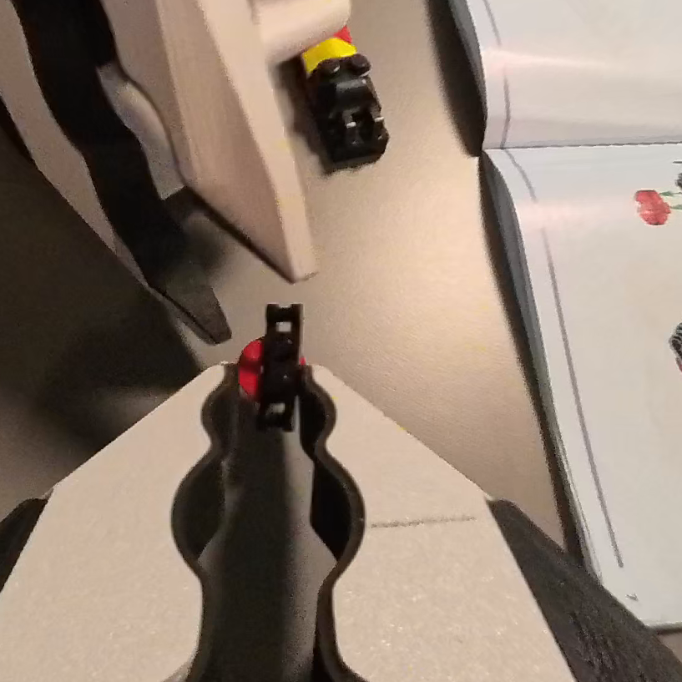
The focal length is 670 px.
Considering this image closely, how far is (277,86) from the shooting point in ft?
0.691

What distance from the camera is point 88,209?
0.156 meters

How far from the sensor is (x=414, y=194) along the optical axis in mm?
200

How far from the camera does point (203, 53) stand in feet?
0.389

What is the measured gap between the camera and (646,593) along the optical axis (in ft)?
0.509

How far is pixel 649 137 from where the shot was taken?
0.720 feet
